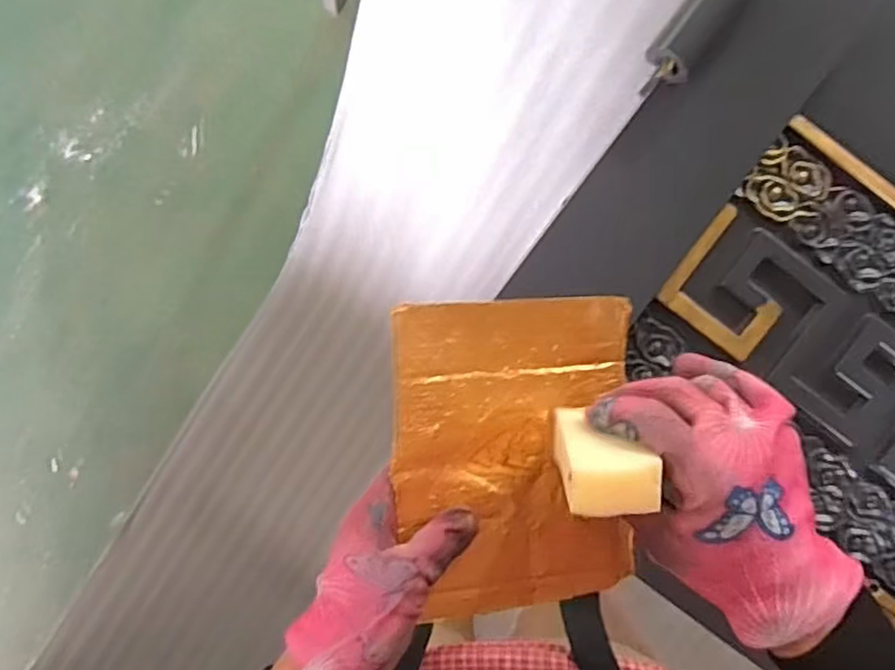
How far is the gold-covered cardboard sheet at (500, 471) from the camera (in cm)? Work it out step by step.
Endpoints: (514, 298), (514, 608)
True size ≈ 17.3 cm
Apparent size = 608 - 298 = 310 px
Focal length ≈ 650 px
Distance = focal length * true size / apparent size = 650 * 17.3 / 310 = 36.3 cm
